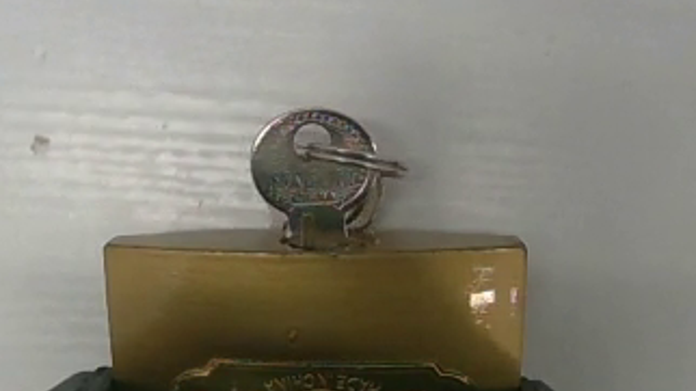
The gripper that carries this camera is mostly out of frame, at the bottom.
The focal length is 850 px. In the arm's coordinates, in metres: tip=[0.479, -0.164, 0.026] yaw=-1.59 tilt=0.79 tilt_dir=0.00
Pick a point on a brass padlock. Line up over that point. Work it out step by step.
Brass padlock: pixel (316, 374)
Going straight down, the gripper lands at: (320, 389)
Gap right in the picture ≈ 0.001 m
Gap up in the picture ≈ 0.007 m
Picture right, in the arm's axes = (cos(yaw), sin(yaw)) = (cos(-1.59), sin(-1.59)) = (-0.019, -1.000)
Picture up, in the arm's axes = (-sin(yaw), cos(yaw)) = (1.000, -0.019)
Move = gap right * picture right + gap up * picture up = 0.001 * (-0.019, -1.000) + 0.007 * (1.000, -0.019) = (0.007, -0.001) m
Target = tip + move = (0.479, -0.164) + (0.007, -0.001) = (0.486, -0.165) m
Length of the move = sqrt(0.007^2 + (-0.001)^2) = 0.007 m
Lined up before the move (within 0.02 m)? 0.007 < 0.02, so yes
